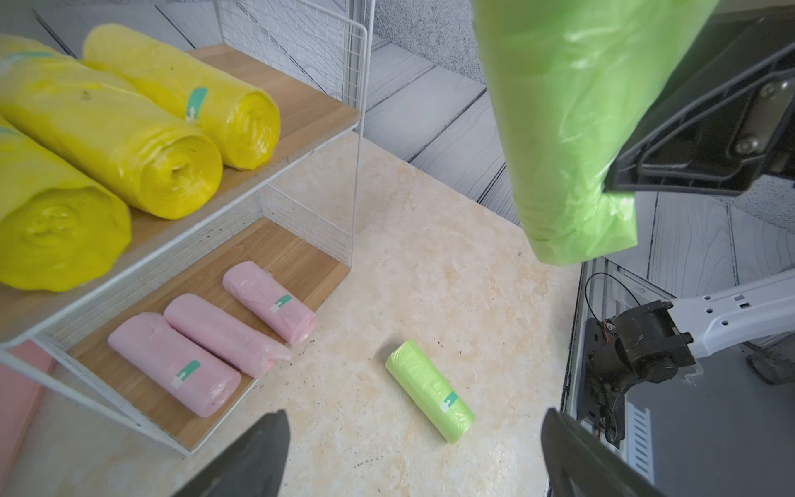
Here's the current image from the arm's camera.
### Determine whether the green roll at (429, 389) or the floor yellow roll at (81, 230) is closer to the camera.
floor yellow roll

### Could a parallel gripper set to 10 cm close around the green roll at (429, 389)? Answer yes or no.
yes

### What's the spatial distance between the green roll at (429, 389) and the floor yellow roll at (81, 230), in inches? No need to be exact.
13

